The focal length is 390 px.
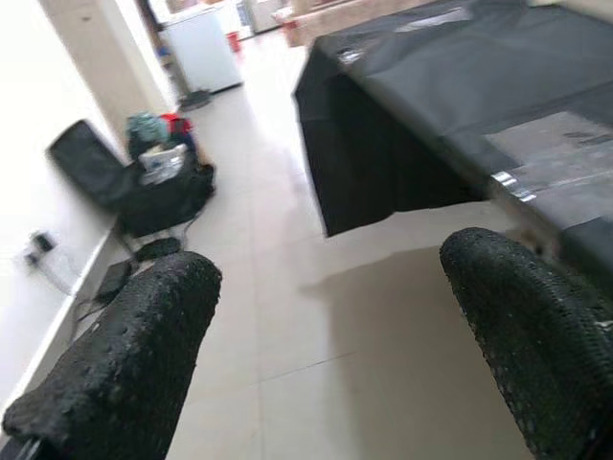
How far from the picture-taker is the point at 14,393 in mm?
1003

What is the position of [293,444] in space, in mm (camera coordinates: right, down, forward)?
(-38, 437, 792)

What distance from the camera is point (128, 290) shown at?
0.257 ft

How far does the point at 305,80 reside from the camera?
28.42 inches

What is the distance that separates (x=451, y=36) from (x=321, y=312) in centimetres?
74.8

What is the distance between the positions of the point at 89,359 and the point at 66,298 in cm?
146.9

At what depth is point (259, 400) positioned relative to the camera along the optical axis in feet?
2.88

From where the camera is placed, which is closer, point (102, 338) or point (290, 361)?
point (102, 338)

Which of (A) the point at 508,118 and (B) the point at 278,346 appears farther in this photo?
(B) the point at 278,346

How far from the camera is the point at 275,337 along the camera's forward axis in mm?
1004

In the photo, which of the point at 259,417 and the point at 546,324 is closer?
the point at 546,324

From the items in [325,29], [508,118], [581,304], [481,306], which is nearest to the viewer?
[581,304]

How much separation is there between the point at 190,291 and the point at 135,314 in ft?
0.06

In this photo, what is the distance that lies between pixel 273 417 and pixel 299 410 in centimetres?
5.9

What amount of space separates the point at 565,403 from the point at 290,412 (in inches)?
33.97

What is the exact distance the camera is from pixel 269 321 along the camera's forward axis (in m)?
1.06

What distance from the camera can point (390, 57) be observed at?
43.2 centimetres

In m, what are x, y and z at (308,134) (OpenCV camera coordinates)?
(-0.006, -0.194, 0.794)

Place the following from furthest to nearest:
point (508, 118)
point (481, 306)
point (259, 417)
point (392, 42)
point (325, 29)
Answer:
point (325, 29)
point (259, 417)
point (392, 42)
point (508, 118)
point (481, 306)

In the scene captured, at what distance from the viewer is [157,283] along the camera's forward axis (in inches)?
3.05

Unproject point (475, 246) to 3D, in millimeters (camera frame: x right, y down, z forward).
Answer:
(38, 4, 90)

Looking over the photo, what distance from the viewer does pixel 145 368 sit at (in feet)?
0.21

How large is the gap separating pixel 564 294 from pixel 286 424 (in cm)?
86.2
